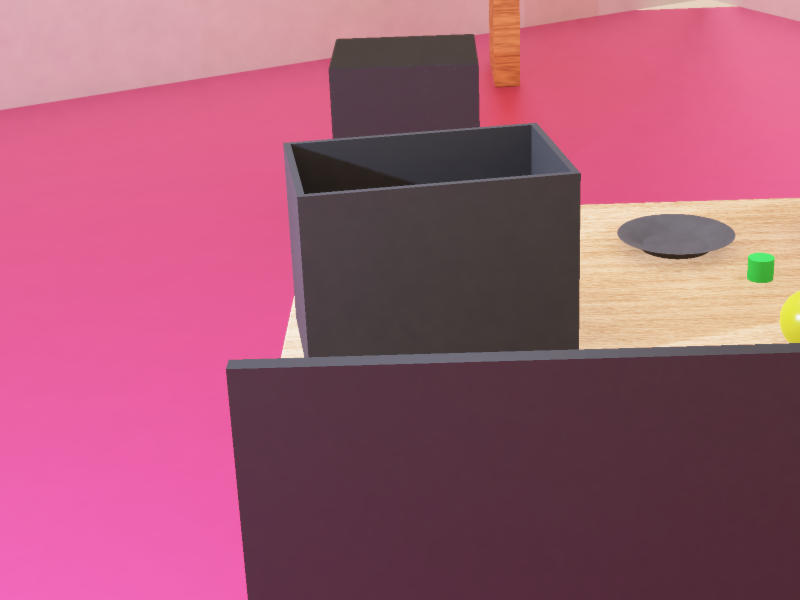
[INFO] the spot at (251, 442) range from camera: 1.32 meters.
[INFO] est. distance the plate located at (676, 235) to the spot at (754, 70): 3.41 meters.
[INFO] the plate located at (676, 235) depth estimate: 1.94 meters.
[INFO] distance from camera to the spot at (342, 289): 1.53 meters.
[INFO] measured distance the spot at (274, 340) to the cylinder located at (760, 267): 1.56 meters.
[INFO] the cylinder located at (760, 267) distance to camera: 1.78 meters.
